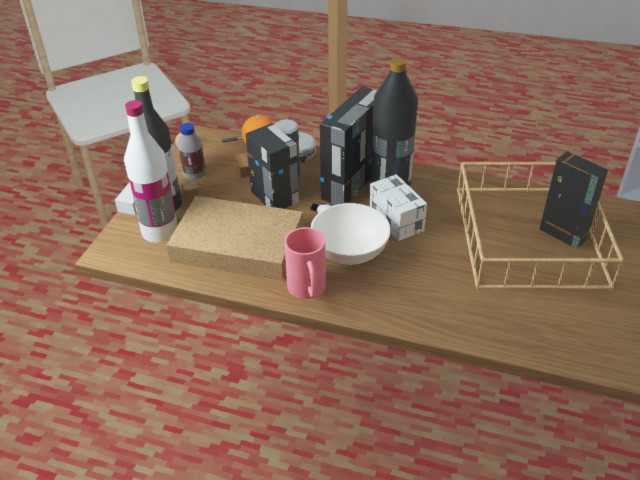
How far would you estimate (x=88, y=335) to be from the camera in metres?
2.462

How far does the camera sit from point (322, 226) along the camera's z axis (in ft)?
4.831

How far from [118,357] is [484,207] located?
1385 mm

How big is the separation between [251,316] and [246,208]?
1077 millimetres

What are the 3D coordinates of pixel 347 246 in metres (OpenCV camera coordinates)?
(0.055, 0.013, 1.467)

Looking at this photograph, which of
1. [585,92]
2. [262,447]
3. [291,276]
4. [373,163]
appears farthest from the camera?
[585,92]

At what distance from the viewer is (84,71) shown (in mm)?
3816

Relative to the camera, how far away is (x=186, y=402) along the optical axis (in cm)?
225.4

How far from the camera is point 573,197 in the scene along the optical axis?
1401mm

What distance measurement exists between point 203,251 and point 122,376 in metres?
1.097

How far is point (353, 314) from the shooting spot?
1.336 m

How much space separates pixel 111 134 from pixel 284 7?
2109 millimetres

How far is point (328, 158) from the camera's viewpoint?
1502 millimetres

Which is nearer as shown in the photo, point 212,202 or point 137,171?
point 137,171

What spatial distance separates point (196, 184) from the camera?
1.634 meters

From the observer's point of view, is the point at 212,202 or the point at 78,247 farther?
the point at 78,247

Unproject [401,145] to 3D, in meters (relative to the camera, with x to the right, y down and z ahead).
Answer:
(0.166, -0.192, 1.483)
